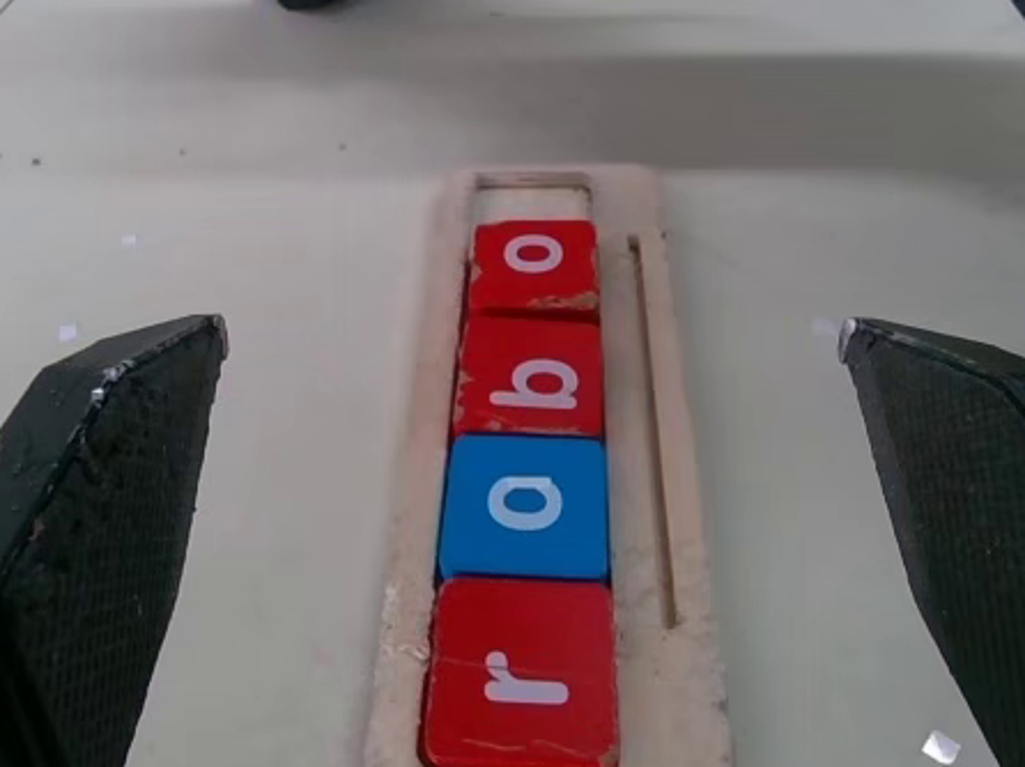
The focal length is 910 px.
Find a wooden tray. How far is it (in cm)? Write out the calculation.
Location: (407, 485)
Edges: (394, 498), (699, 498)
Apparent size = 699 - 394 = 305 px
Real size ≈ 6.2 cm
Distance = focal length * real size / apparent size = 910 * 6.2 / 305 = 18.5 cm
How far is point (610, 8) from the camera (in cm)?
33.6
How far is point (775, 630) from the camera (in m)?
0.165
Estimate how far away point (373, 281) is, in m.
0.240
